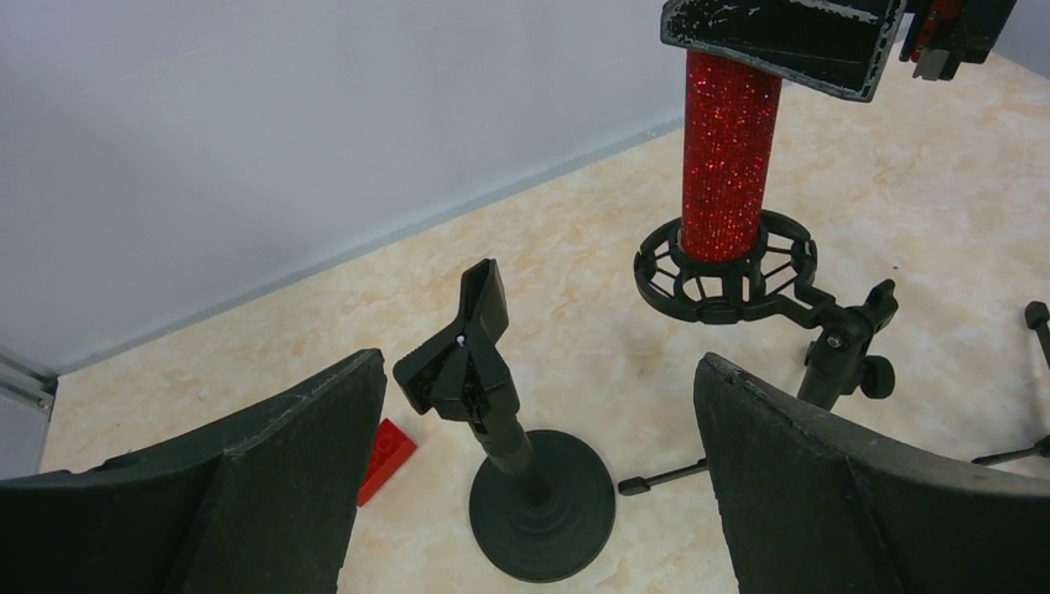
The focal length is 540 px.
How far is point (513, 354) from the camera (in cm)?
48.8
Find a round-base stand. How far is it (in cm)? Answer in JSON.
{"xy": [541, 541], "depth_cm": 37.5}
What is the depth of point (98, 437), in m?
0.513
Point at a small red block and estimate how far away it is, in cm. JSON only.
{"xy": [391, 448], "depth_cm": 43.2}
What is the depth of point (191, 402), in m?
0.518
